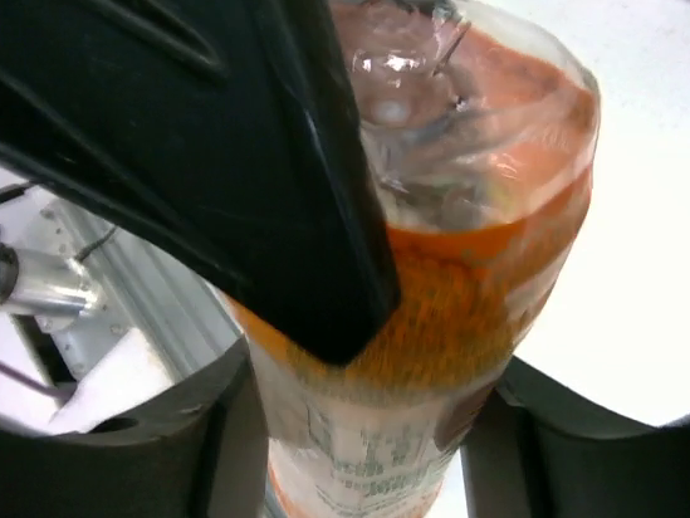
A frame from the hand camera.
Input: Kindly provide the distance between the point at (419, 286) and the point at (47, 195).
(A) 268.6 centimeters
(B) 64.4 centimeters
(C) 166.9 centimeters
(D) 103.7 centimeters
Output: (B)
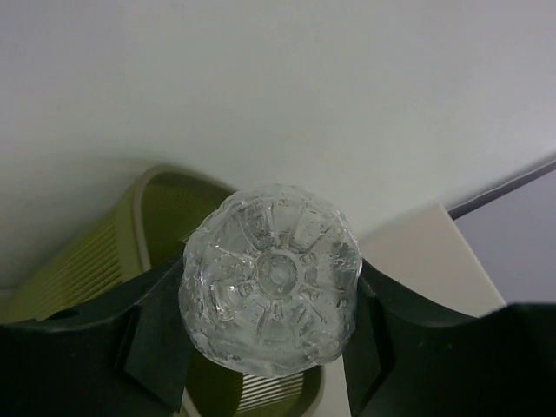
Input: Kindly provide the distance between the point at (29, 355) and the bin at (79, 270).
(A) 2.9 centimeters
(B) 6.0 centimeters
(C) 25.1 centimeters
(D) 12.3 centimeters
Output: (C)
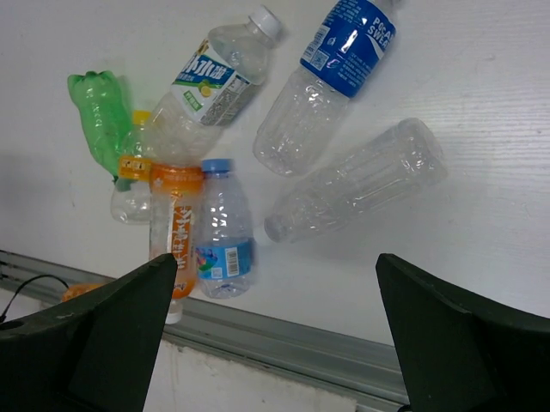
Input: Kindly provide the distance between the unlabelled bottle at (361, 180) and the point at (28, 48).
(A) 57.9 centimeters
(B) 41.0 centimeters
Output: (A)
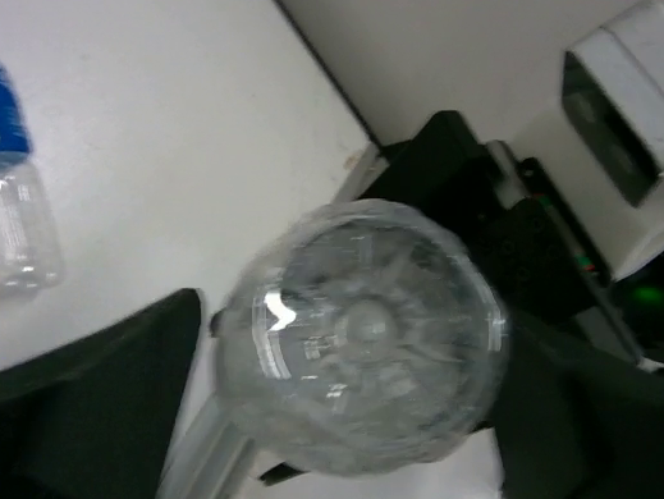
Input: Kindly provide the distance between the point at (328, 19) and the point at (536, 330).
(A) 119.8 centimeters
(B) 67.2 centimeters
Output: (B)
